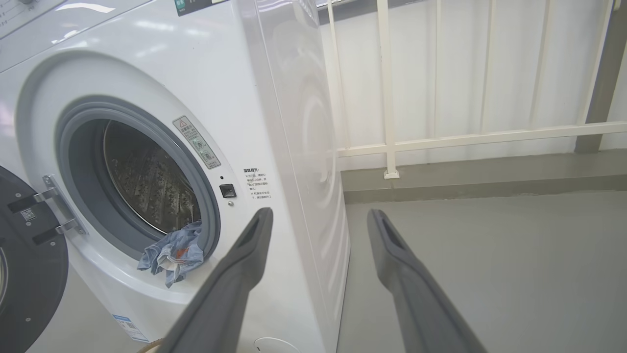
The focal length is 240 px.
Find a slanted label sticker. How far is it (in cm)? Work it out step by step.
Position in the image: (257, 184)
Endpoints: (254, 167), (260, 199)
Size in the image = √((260 − 254)² + (199 − 167)²) = 33 px
Actual size ≈ 4.4 cm
Distance from the camera = focal length × actual size / size in the image = 240 × 4.4 / 33 = 32.0 cm
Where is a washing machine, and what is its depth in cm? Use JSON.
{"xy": [166, 123], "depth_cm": 34.4}
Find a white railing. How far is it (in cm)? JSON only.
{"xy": [582, 129], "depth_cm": 93.8}
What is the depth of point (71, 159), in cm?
44.5
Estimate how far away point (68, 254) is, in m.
0.53
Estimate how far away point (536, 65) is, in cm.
91.0
